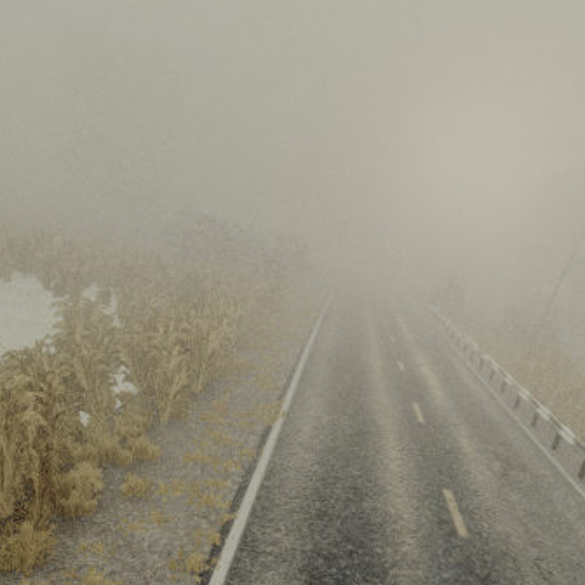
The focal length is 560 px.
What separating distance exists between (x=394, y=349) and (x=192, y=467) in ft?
51.4

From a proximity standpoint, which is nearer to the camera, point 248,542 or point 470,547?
point 248,542

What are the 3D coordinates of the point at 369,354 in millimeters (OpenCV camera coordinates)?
(3111, 2577, 21921)

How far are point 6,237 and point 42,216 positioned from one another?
76.0ft

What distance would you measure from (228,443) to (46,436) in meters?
3.66

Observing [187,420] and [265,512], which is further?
[187,420]

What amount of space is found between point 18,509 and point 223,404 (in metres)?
6.06

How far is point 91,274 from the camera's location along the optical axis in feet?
80.3

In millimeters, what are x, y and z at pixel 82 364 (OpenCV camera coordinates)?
(-4021, 1472, 10878)

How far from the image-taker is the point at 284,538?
7663mm

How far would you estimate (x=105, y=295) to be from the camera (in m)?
22.5

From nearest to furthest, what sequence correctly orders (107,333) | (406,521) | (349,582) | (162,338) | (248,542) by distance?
(349,582) < (248,542) < (406,521) < (162,338) < (107,333)

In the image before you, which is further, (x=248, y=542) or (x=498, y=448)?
(x=498, y=448)

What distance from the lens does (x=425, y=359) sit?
76.8 ft

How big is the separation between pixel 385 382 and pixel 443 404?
82.5 inches

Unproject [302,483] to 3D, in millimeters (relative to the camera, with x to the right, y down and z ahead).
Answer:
(175, 3448, 9559)

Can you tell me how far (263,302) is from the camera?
27762mm

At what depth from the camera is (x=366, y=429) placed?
1300cm

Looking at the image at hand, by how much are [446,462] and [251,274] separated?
29.1m

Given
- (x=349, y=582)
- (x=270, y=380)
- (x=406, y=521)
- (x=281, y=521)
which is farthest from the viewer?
(x=270, y=380)
